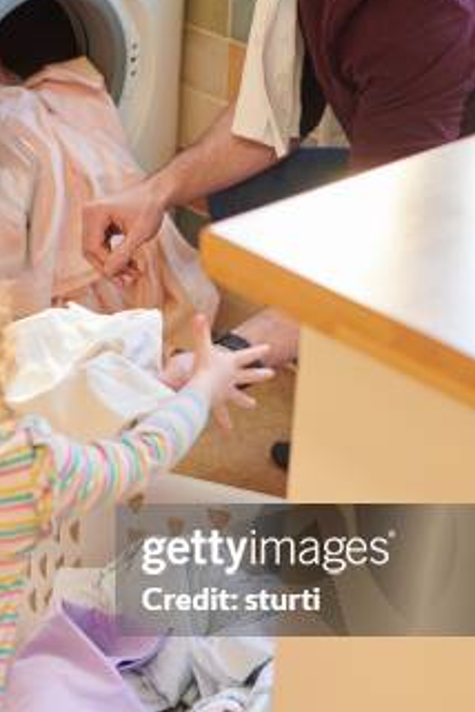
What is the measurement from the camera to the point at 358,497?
140 centimetres

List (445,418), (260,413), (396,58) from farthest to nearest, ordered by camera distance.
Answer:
(260,413)
(396,58)
(445,418)

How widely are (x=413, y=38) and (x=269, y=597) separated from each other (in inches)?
28.1

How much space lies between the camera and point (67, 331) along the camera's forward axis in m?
2.39

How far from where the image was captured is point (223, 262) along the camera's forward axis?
1.37 meters

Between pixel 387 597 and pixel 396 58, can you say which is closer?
pixel 387 597

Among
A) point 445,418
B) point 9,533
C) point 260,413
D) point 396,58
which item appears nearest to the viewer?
point 445,418

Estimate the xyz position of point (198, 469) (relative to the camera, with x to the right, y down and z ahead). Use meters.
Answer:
(-0.06, 0.18, 2.98)

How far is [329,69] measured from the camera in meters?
2.51

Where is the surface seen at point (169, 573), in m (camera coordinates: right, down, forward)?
(-0.09, 0.28, 2.41)

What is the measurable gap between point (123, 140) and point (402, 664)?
177cm

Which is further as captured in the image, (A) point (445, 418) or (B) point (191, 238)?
(B) point (191, 238)

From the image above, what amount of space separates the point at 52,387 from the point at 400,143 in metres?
0.53

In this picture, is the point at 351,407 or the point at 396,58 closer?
the point at 351,407

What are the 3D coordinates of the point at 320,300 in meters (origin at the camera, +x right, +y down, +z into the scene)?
(0.06, -0.04, 1.31)

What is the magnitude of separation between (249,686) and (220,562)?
175mm

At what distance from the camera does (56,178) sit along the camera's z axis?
2941mm

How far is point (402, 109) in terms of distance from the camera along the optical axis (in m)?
2.34

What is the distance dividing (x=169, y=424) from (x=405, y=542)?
407 millimetres

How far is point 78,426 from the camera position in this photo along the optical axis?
7.42 ft

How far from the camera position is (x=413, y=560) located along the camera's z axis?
1.42 metres

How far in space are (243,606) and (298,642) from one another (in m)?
0.91

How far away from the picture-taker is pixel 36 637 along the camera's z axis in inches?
89.2
